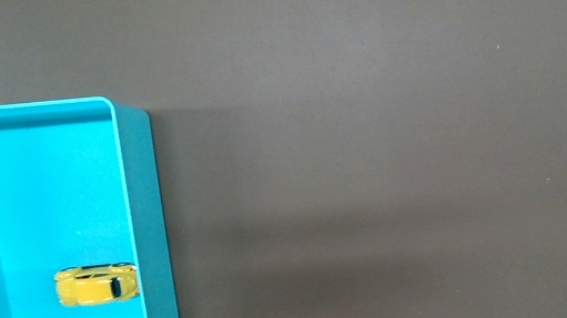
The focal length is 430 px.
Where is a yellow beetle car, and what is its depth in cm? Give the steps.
Pixel: (104, 283)
Opposite edges: (95, 264), (98, 304)
Size in pixels = sqrt((98 - 95)^2 + (304 - 264)^2) = 40 px
Physical size: about 5.1 cm
Depth = focal length * physical size / size in pixels = 430 * 5.1 / 40 = 54.8 cm
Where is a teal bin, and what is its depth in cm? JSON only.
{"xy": [66, 180], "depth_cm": 53.8}
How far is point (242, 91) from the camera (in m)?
0.519
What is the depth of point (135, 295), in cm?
55.0
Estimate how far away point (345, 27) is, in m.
0.505
